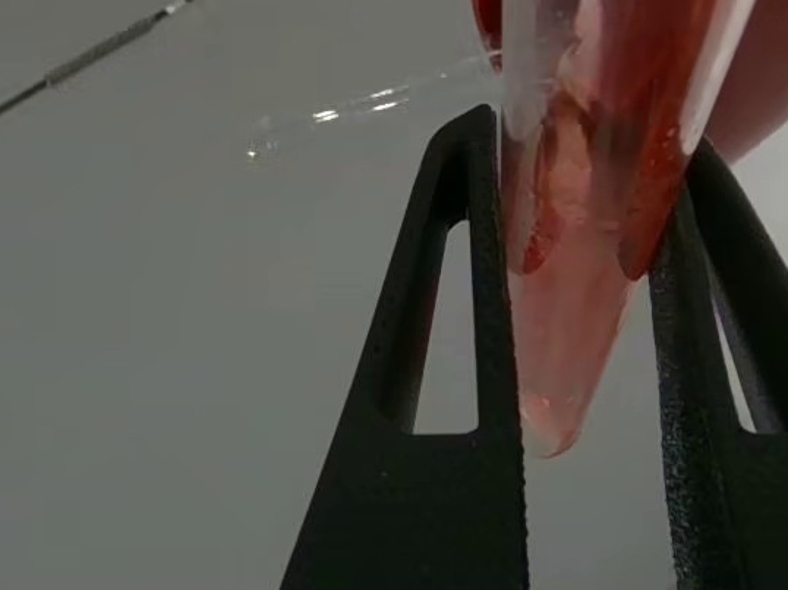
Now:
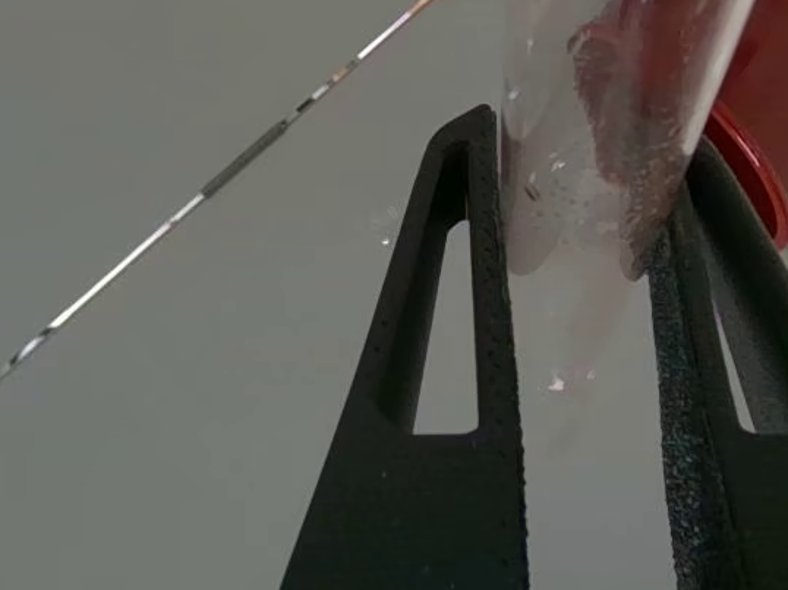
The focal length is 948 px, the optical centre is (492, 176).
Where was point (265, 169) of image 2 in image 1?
[119, 68]
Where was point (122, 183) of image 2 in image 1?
out of view
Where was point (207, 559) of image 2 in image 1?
out of view
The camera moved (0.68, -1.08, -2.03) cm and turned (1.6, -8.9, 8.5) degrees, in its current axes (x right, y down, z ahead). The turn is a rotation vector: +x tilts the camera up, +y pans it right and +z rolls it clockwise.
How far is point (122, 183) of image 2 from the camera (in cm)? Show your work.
In image 1: out of view, so can't triangulate
Depth ≈ 40.1 cm
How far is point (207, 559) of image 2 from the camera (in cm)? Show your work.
In image 1: out of view, so can't triangulate
Depth ≈ 42.5 cm
